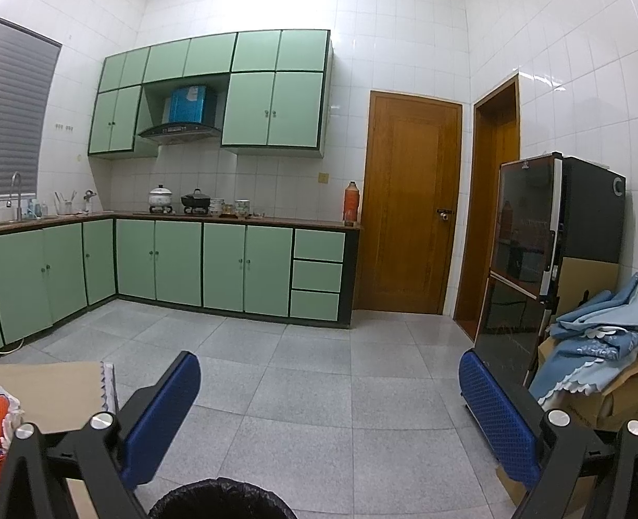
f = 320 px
Query: Is pixel 535,202 or is pixel 422,24 the farther one from the camera?
Result: Pixel 422,24 is the farther one.
Query: closer to camera: pixel 195,446 or pixel 398,203?
Result: Pixel 195,446 is nearer the lens.
Query: Is pixel 369,443 more remote from the camera than pixel 127,138? Reply YES or NO.
Result: NO
